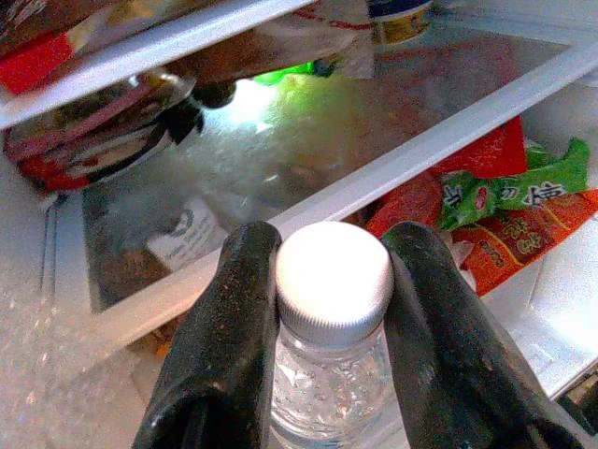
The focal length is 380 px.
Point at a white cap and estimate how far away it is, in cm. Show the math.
Position in the image: (334, 280)
Edge pixels: (334, 222), (334, 346)
Apparent size = 346 − 222 = 124 px
Physical size ≈ 2.8 cm
Depth = focal length × physical size / apparent size = 380 × 2.8 / 124 = 8.6 cm
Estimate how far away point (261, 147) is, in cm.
45.9
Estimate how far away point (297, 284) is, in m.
0.080
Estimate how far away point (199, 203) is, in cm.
39.0
